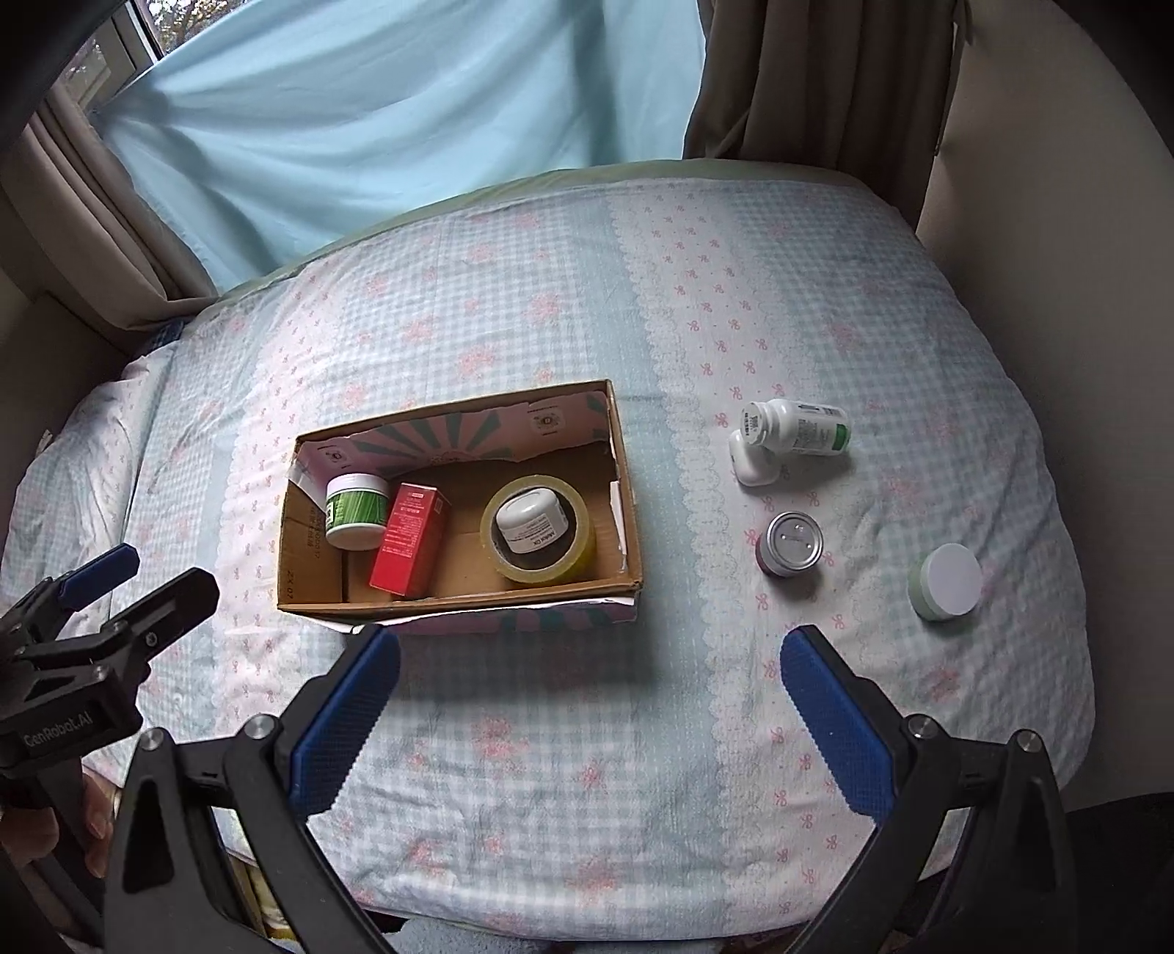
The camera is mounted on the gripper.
Prompt: Measured against the white pill bottle at (800, 428), does the green-labelled white jar at (356, 508) sit left or right in the frame? Return JSON.
Response: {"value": "left"}

Prompt: To bring the pale green jar at (949, 582) to the small white jar at (530, 522), should the robot move it toward the left or the right side of the image? Return JSON.
Response: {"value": "left"}

Prompt: Which way should someone move the silver-lidded tin at (793, 545) so it appears centred left-to-right in the photo, with the camera unchanged? Return JSON.
Response: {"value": "left"}

